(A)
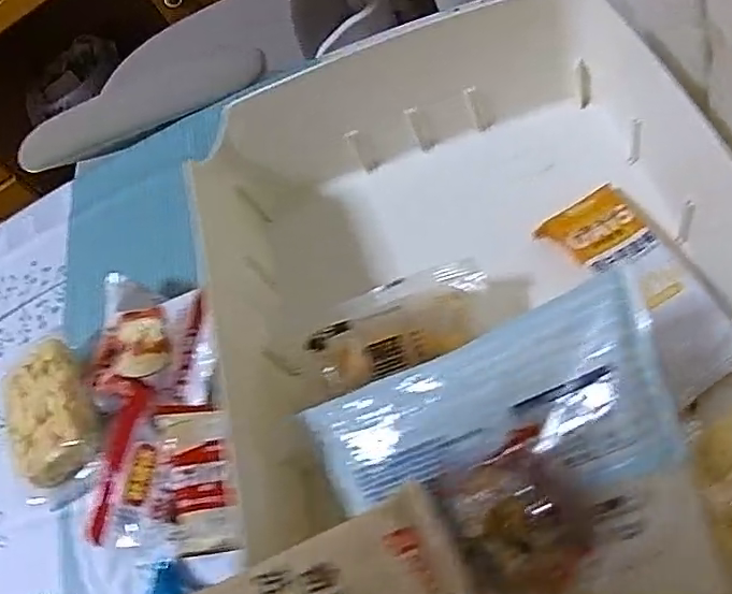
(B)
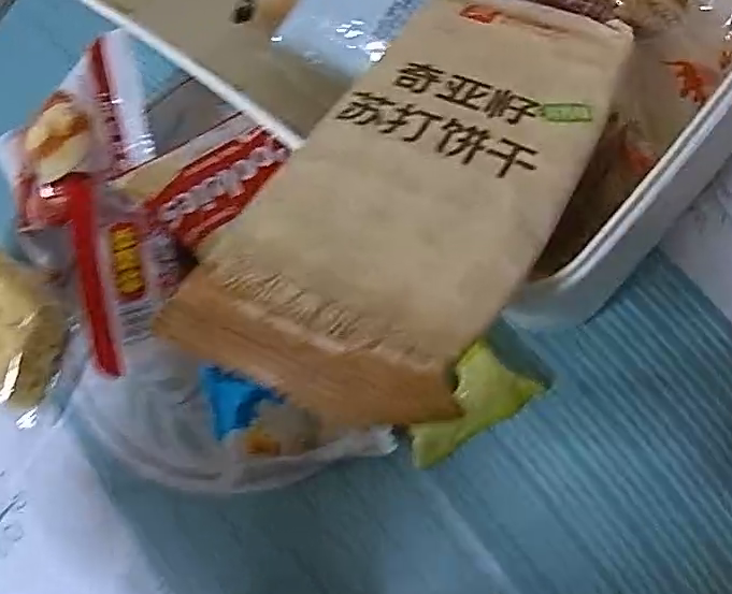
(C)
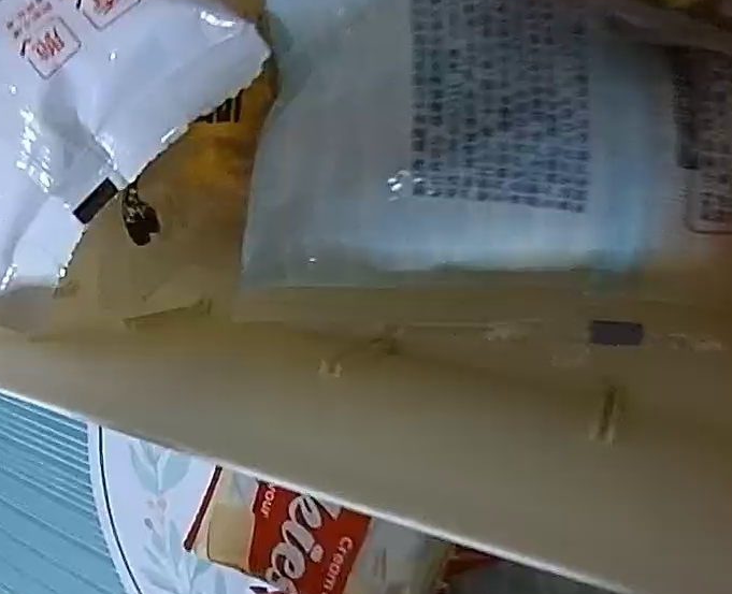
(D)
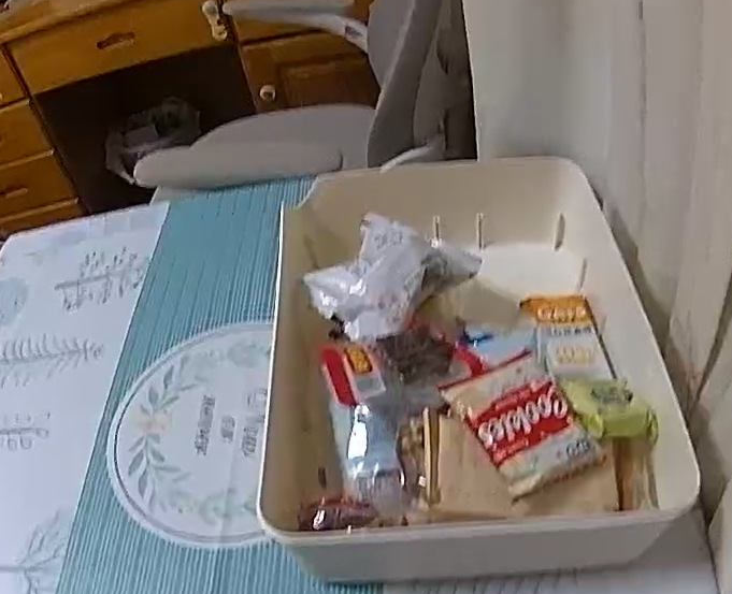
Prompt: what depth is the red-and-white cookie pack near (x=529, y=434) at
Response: 35.2 centimetres.

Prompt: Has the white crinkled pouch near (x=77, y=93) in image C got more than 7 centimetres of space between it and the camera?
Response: Yes.

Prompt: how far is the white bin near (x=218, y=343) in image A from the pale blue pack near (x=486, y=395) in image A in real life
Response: 11.7 centimetres.

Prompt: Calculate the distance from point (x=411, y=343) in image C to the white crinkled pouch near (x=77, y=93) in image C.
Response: 8.1 centimetres.

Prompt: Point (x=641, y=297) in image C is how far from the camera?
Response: 11.4 centimetres.

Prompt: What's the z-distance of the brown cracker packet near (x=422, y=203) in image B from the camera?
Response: 13.3 centimetres.

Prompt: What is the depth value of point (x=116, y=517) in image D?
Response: 42.9 centimetres.

